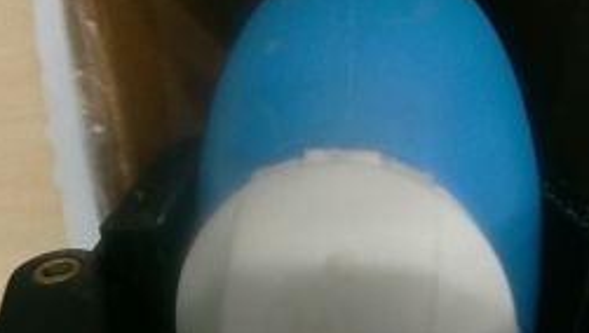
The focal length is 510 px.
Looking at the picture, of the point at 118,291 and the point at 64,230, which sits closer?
the point at 118,291

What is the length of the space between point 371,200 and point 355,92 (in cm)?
1.7

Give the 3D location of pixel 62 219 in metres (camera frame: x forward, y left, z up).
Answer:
(0.294, 0.134, -0.030)

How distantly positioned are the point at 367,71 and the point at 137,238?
41 millimetres

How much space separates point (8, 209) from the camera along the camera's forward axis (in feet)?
1.004

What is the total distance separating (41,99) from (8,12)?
0.181 feet

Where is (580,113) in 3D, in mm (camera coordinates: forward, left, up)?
(94, -53, 10)

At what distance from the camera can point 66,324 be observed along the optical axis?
0.208 feet

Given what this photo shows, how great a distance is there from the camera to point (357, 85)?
0.238 ft

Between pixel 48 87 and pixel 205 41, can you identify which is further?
pixel 48 87

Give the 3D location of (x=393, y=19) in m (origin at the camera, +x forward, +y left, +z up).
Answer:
(0.078, -0.015, 0.023)

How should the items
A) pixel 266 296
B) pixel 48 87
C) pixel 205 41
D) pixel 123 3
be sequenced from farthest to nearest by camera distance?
pixel 48 87
pixel 205 41
pixel 123 3
pixel 266 296

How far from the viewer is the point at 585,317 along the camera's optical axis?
7.7 centimetres

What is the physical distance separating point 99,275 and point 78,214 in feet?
0.768

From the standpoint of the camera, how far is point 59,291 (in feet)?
0.226

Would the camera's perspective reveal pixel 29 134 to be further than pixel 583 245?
Yes

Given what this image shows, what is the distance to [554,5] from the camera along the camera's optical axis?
0.115 meters

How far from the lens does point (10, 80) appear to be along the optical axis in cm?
29.7

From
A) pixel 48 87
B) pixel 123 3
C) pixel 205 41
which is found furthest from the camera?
pixel 48 87

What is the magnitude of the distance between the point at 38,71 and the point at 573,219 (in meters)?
0.292

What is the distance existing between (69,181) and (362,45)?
252 millimetres

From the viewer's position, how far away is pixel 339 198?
63 mm

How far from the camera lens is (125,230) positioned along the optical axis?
7.3cm
